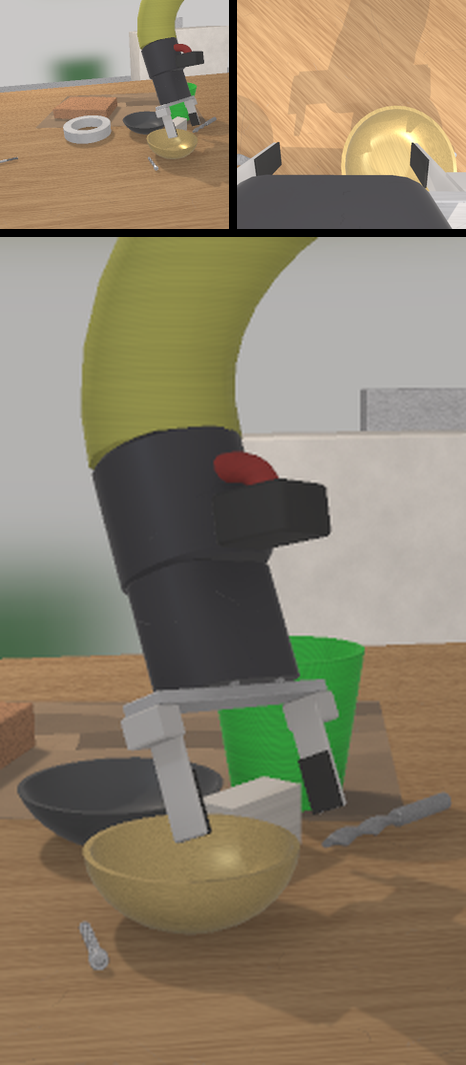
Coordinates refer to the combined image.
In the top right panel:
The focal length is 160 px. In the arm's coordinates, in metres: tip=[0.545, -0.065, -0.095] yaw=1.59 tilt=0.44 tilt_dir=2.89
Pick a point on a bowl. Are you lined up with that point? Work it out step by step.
Bowl: at (392, 143)
Where the gripper would land: (345, 153)
Error right in the picture ~ 0.046 m
Error up in the picture ~ 0.009 m
Picture right, in the arm's axes = (cos(yaw), sin(yaw)) = (cos(1.59), sin(1.59)) = (-0.019, 1.000)
Picture up, in the arm's axes = (-sin(yaw), cos(yaw)) = (-1.000, -0.019)
Move = error right * picture right + error up * picture up = 0.046 * (-0.019, 1.000) + 0.009 * (-1.000, -0.019) = (-0.010, 0.046) m
Target = tip + move = (0.545, -0.065) + (-0.010, 0.046) = (0.535, -0.019) m
Length of the move = sqrt((-0.010)**2 + 0.046**2) = 0.047 m
Lined up (within 0.02 m)? 0.047 >= 0.02, so no
